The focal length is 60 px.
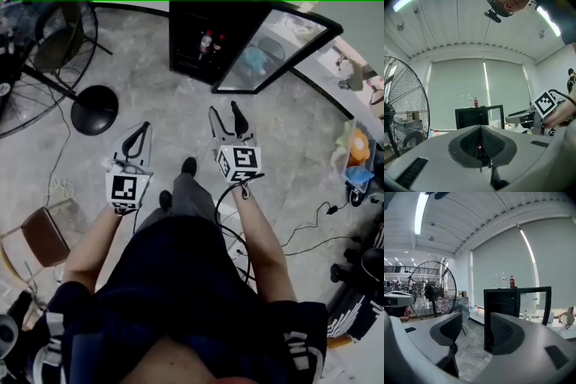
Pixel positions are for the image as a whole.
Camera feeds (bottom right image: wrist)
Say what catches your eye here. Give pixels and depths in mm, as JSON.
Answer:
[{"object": "red soda bottle", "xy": [512, 281], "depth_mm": 694}]

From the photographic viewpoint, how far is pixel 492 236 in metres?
1.360

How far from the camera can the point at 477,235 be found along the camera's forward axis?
1.443 m

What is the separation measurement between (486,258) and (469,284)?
39.56 inches

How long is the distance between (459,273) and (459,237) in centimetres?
146.9

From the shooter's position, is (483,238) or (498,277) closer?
(498,277)

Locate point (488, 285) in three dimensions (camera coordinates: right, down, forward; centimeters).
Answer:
(23.8, -7.9, 158.7)

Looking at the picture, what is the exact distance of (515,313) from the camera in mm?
430

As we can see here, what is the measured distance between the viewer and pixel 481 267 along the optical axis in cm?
174.1

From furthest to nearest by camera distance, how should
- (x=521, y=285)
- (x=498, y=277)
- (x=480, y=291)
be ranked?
(x=480, y=291), (x=521, y=285), (x=498, y=277)

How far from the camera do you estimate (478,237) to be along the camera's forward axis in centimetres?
153.7

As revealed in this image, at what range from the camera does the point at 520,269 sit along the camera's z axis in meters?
1.020

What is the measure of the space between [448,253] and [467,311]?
2927mm

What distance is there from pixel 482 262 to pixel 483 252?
0.378 meters

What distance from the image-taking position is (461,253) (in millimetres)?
2234

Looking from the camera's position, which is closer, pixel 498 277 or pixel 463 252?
pixel 498 277

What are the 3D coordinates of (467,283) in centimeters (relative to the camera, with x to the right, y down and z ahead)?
(-41.3, -16.0, 188.7)

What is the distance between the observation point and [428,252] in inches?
65.37
